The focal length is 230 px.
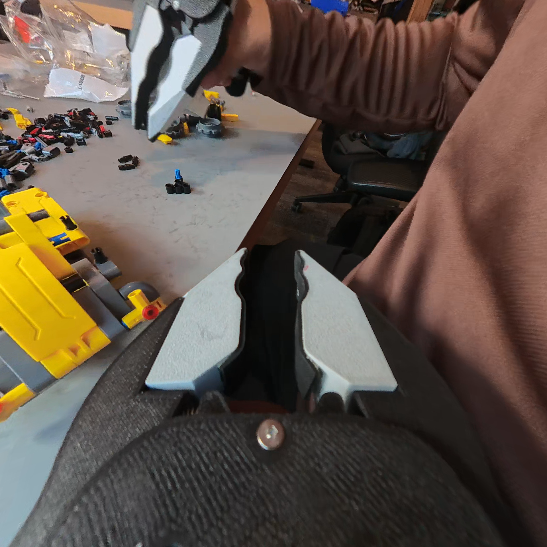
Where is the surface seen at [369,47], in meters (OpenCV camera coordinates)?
(0.107, -0.254, 0.257)

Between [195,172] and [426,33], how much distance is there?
30.5 centimetres

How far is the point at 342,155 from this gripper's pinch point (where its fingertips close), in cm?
90.3

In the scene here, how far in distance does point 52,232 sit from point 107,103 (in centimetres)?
36.0

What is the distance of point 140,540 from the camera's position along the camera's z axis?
0.122 ft

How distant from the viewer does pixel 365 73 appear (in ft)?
0.874

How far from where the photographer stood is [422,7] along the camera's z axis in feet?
8.060

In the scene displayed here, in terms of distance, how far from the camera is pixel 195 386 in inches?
2.48

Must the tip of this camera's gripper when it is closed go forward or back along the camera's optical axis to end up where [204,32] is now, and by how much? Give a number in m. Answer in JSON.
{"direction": "forward", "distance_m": 0.050}

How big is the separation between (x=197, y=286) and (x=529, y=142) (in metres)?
0.178

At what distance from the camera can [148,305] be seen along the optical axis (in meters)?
0.126

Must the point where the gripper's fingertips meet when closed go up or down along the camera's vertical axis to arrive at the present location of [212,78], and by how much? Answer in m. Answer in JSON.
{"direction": "up", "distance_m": 0.197}

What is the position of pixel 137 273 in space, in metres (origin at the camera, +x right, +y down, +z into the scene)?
(-0.101, 0.000, 0.170)

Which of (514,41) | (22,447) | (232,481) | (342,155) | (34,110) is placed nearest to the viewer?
(232,481)

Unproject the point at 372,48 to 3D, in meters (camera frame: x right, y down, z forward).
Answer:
(0.111, -0.253, 0.259)

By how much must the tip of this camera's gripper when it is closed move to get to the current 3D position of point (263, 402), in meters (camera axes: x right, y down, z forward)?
(-0.008, 0.115, 0.025)

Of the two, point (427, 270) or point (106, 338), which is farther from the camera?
point (427, 270)

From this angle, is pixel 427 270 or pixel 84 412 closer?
pixel 84 412

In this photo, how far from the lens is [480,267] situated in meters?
0.120

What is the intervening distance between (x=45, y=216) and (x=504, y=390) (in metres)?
0.235

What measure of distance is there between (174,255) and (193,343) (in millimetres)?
127

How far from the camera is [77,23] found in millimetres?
370

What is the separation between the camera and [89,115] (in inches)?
12.64

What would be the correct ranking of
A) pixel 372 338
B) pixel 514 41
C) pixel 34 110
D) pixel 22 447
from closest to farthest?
pixel 372 338 < pixel 22 447 < pixel 514 41 < pixel 34 110

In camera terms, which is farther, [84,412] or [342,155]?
[342,155]

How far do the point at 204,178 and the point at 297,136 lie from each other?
19.2cm

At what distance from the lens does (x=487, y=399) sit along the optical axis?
0.336 ft
